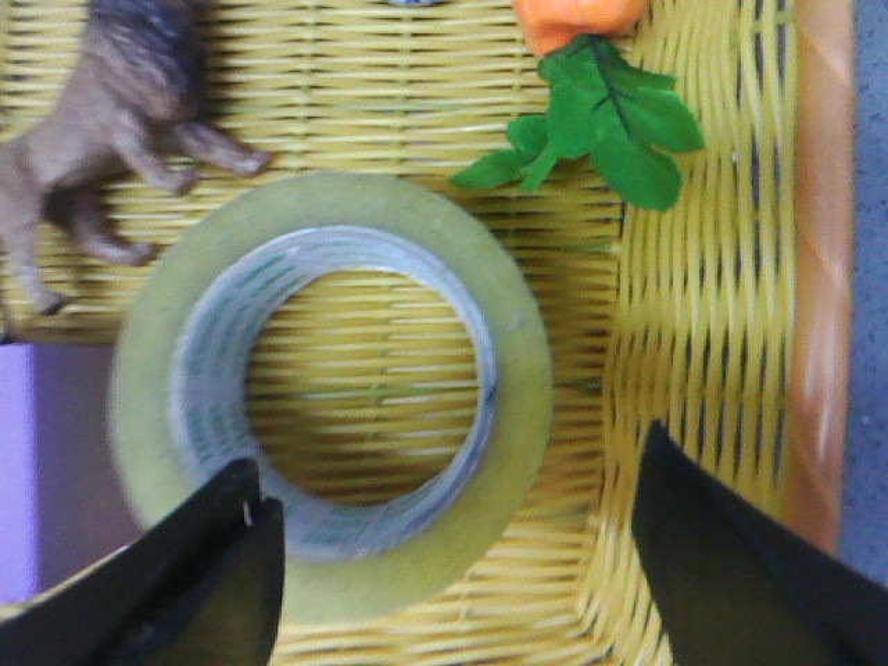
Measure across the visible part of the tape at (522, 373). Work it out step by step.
True span ≈ 11.3 cm
Edge pixels: (154, 270), (517, 507)
Span in pixels = sqrt((517 - 154)^2 + (507 - 270)^2) = 434 px
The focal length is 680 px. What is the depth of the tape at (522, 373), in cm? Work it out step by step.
Depth = focal length * true span / span in pixels = 680 * 11.3 / 434 = 17.7 cm
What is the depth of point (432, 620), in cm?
21.7
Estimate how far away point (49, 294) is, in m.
0.218
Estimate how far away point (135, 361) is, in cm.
17.8
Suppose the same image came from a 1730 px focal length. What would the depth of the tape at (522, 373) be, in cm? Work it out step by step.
Depth = focal length * true span / span in pixels = 1730 * 11.3 / 434 = 45.0 cm
